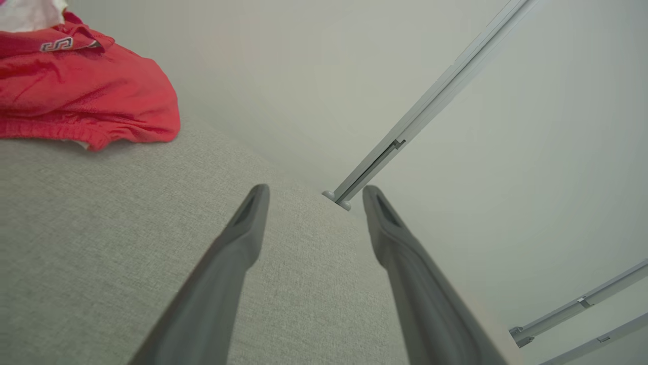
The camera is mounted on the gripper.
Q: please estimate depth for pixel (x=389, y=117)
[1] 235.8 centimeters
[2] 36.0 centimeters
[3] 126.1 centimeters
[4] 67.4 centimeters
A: [4]
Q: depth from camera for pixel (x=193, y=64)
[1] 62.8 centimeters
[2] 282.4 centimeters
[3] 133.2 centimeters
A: [1]
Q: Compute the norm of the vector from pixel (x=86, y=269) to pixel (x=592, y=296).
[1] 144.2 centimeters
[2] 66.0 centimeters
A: [1]
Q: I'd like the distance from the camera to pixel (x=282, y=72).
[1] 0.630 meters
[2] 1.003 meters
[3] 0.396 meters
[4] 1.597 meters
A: [1]
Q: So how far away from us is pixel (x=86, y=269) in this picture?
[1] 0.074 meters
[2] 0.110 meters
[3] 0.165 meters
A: [3]
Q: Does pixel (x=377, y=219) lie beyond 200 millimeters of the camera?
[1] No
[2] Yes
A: [1]
